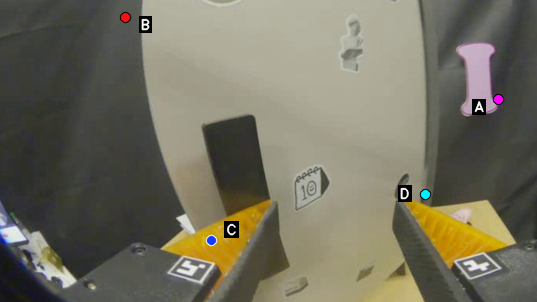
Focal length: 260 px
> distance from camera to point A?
612 millimeters.
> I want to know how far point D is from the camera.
389 millimeters.
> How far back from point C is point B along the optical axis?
728 millimeters.
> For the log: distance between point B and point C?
1178 millimeters.
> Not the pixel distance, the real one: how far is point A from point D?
636 millimeters.
